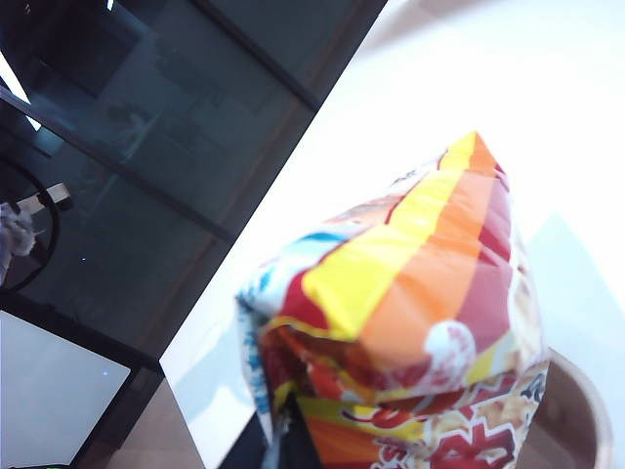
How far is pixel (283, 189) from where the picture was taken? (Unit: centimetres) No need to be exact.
70 cm.
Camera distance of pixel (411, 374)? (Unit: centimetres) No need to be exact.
8 cm.
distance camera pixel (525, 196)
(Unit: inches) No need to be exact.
12 in.
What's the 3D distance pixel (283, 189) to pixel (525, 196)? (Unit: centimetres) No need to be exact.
43 cm.
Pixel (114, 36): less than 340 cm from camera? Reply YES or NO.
YES.
